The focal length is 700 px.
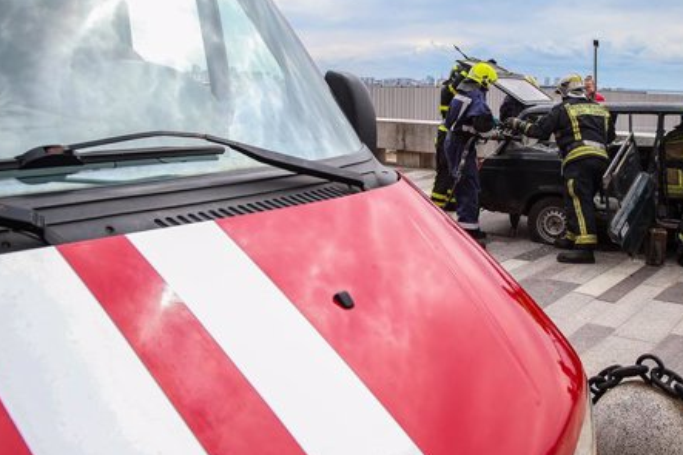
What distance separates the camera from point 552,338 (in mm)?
1786

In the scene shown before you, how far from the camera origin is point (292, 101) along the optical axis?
2.18 meters

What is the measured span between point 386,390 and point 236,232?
0.47 m

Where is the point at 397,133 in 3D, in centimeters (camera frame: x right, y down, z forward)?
(110, -187, 1378)

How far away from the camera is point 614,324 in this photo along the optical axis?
207 inches

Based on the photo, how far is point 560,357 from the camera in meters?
1.73

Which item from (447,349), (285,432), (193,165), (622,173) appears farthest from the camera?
(622,173)

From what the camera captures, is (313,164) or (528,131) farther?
(528,131)

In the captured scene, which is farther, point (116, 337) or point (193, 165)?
point (193, 165)

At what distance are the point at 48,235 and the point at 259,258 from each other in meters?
0.40

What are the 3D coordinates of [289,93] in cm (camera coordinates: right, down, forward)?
(-16, -42, 220)

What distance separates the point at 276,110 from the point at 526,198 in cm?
618

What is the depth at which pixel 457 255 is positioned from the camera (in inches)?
71.7

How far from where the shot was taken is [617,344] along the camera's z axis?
15.8 feet

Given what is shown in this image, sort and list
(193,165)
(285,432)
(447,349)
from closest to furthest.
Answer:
1. (285,432)
2. (447,349)
3. (193,165)

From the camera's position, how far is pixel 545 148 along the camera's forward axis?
7.68m

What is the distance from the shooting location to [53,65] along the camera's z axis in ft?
5.46

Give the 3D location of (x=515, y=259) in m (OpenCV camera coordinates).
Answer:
(1.83, 0.34, 7.26)

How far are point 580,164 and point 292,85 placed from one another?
5.32 m

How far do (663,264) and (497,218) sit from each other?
2.81m

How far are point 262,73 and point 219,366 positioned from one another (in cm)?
121

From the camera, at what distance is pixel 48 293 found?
1218 mm
